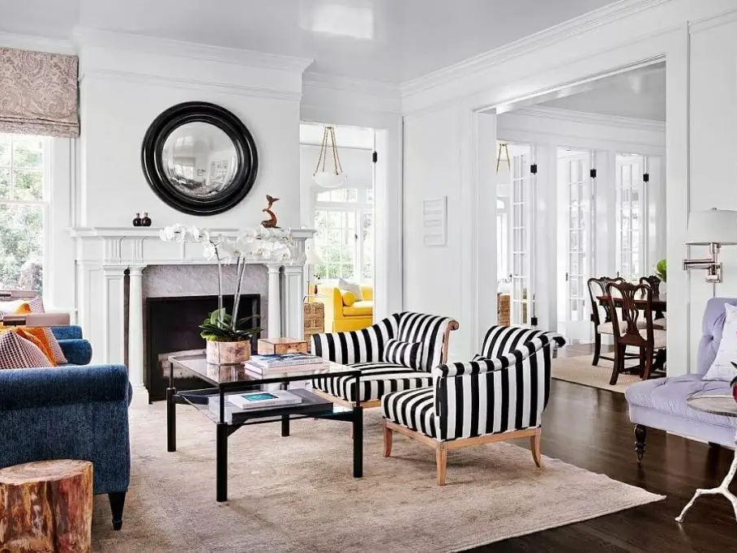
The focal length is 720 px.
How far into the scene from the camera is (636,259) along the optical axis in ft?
31.0

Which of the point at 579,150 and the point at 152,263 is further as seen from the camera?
the point at 579,150

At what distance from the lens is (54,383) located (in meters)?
2.92

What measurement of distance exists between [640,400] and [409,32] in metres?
3.29

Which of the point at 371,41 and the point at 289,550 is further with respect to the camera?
the point at 371,41

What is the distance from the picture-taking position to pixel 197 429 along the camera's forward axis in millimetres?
5003

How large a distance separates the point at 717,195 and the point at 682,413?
58.7 inches

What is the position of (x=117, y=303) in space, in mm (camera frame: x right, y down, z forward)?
(-2017, 218, 5822)

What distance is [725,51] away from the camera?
4.44 m

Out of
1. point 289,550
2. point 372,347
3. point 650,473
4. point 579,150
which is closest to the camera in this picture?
point 289,550

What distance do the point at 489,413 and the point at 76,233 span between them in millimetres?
3664

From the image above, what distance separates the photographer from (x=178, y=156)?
239 inches

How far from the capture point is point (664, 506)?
342 cm

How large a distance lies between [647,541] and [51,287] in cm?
485

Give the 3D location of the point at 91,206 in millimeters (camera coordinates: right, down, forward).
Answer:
(-2196, -555, 5744)

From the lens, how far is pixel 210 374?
3.88m

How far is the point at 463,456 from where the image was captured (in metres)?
4.25

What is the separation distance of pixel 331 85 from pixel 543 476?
452 cm

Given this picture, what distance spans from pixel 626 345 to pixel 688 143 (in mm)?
2545

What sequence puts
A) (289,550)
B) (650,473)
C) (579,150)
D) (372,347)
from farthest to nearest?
(579,150), (372,347), (650,473), (289,550)

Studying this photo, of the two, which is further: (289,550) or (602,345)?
(602,345)

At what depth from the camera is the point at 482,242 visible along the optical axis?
6.68 m

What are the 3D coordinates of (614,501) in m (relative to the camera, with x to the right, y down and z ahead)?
(1.18, 1.08, 3.48)
